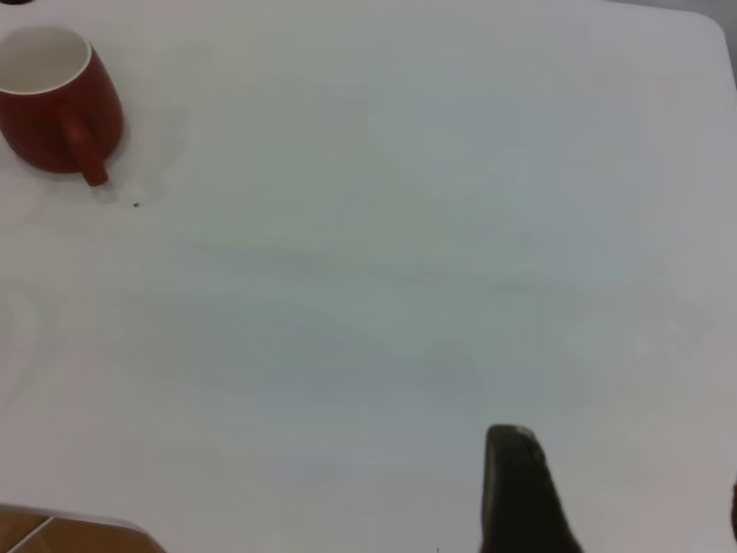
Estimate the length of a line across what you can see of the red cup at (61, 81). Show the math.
Real span ≈ 10.8 cm
Endpoints: (61, 28), (61, 172)
Apparent span = 172 - 28 = 144 px
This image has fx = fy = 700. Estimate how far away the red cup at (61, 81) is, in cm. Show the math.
Distance = focal length · real span / apparent span = 700 · 10.8 / 144 = 52.5 cm
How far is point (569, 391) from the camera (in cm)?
48.6
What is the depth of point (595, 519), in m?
0.443
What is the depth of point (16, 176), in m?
0.568
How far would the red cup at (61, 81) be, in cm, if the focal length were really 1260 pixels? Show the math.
Distance = focal length · real span / apparent span = 1260 · 10.8 / 144 = 94.5 cm
